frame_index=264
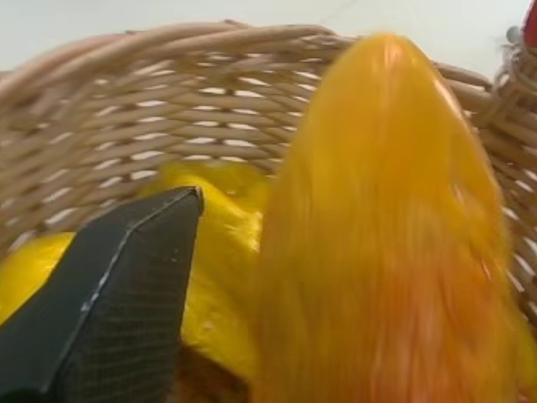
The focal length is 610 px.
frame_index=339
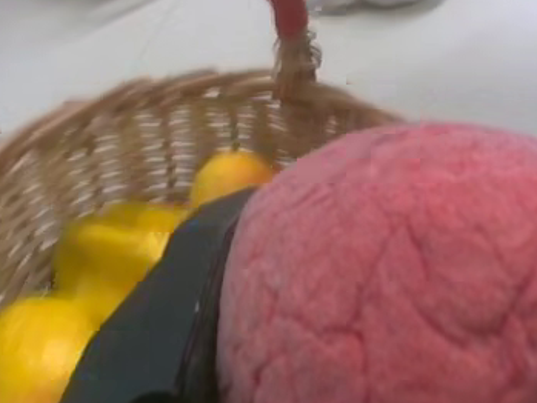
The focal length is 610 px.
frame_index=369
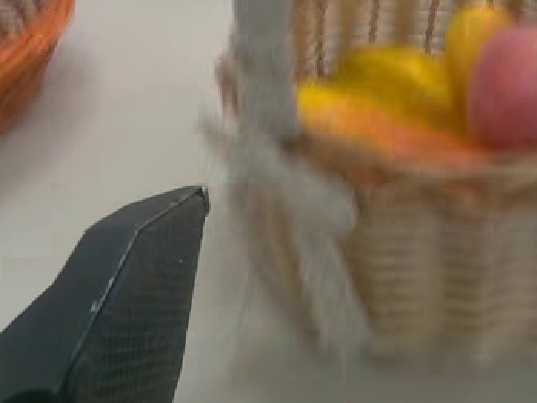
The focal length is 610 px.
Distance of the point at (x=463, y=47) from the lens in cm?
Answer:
26.9cm
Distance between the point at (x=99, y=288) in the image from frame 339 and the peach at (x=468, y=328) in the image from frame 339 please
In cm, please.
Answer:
22.8cm
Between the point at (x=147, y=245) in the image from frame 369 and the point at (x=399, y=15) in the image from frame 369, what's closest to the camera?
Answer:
the point at (x=147, y=245) in the image from frame 369
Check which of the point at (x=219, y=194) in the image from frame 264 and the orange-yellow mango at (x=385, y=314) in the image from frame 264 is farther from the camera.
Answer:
the point at (x=219, y=194) in the image from frame 264
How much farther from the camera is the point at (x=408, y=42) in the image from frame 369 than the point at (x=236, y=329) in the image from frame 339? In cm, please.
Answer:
27.5cm
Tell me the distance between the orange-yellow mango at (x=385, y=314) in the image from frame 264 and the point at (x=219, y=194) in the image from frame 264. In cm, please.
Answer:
13.0cm
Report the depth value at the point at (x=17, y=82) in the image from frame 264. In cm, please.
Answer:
16.6cm
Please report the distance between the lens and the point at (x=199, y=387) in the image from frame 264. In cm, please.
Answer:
20.9cm
